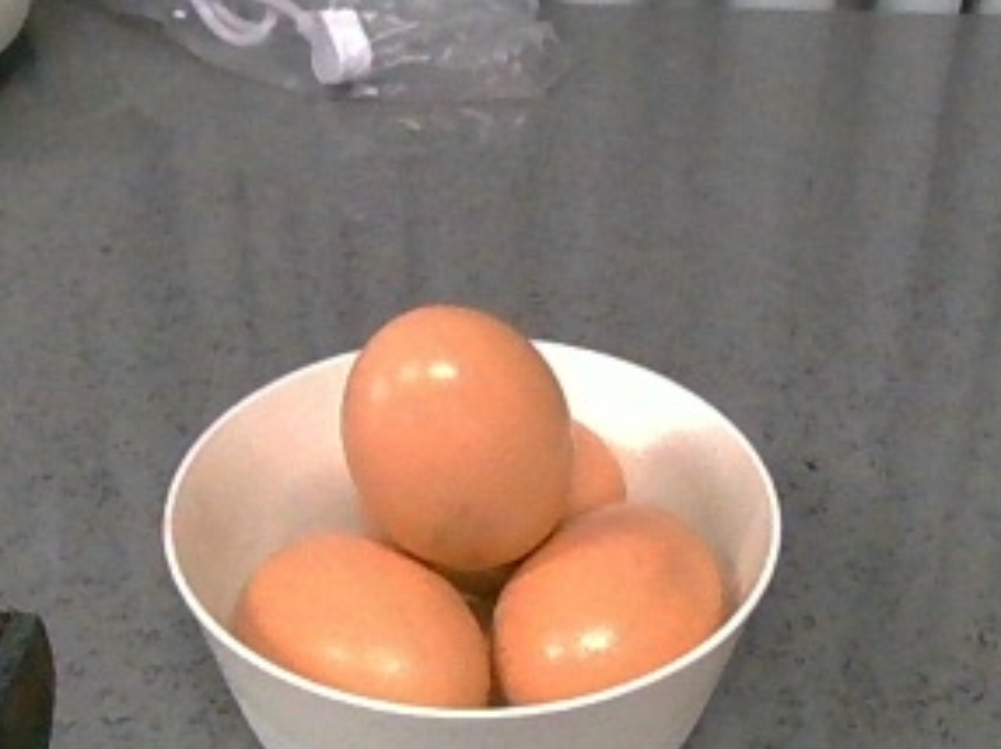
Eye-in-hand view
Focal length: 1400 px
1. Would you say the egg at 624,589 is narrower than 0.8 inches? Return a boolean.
False
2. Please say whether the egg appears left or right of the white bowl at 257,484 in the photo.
Right.
